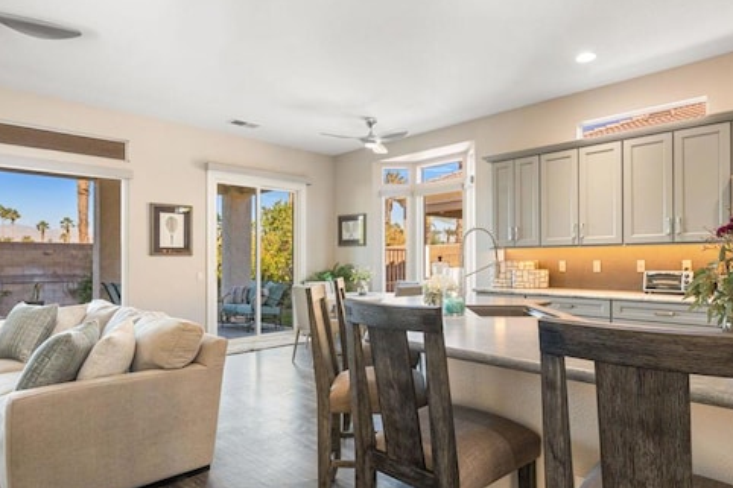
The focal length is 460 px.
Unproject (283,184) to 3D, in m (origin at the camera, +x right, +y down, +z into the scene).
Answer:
(-1.29, -0.92, 7.52)

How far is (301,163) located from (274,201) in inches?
31.4

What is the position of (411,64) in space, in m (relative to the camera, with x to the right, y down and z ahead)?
(0.43, -1.66, 4.37)

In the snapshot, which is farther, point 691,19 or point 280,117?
point 280,117

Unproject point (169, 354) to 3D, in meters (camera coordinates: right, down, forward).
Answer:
(-1.09, 0.63, 2.65)

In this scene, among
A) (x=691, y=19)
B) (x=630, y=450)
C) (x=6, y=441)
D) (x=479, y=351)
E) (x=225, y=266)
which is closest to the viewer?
(x=630, y=450)

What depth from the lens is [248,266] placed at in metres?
7.19

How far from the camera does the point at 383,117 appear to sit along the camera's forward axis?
597 cm

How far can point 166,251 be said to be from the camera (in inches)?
248

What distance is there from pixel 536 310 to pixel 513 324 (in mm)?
517

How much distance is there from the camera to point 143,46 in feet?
13.7

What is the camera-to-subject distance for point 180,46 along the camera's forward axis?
415 centimetres

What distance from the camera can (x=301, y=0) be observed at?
3370 millimetres

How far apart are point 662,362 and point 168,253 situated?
6.35m

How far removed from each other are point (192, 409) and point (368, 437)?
1.54 m

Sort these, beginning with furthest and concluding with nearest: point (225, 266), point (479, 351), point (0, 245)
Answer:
point (225, 266) → point (0, 245) → point (479, 351)

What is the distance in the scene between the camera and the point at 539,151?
4.86 m

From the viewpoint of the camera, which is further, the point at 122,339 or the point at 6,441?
the point at 122,339

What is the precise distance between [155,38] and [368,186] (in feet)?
13.1

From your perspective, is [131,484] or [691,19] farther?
[691,19]

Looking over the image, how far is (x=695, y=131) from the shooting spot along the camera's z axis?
377cm

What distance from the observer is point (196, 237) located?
21.6 ft

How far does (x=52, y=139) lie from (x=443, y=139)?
469 cm
